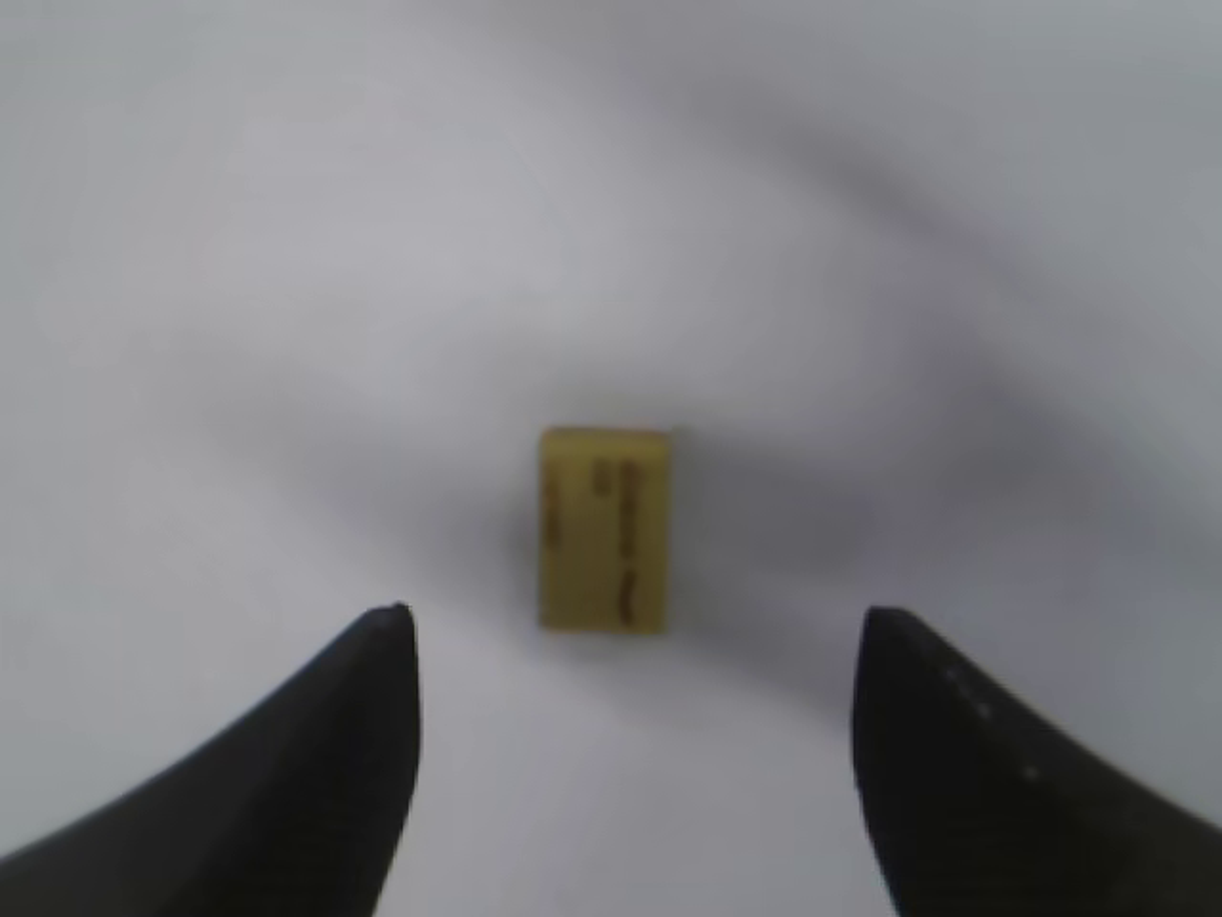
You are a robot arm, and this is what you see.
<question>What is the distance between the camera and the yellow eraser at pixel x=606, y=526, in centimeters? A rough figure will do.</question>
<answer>roughly 15 cm</answer>
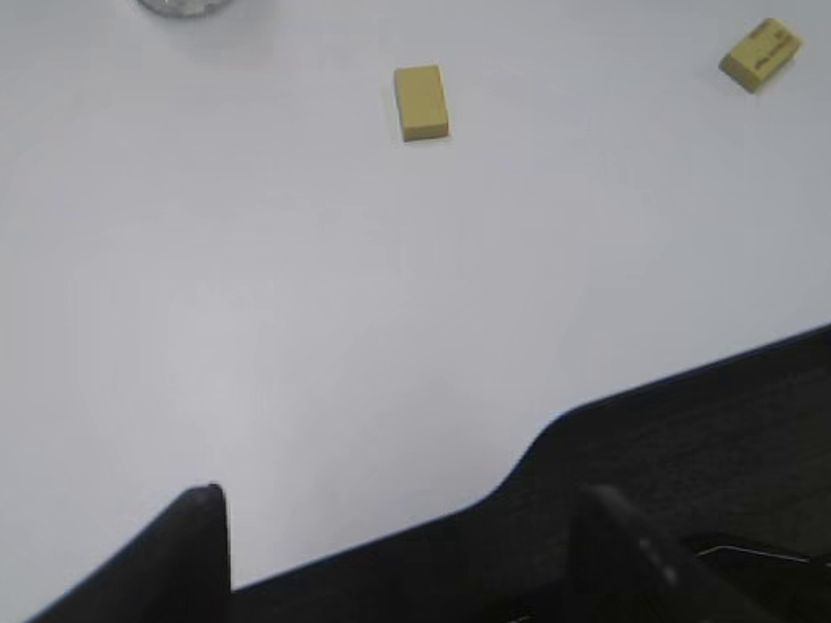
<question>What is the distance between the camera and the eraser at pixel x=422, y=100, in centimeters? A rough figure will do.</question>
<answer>roughly 37 cm</answer>
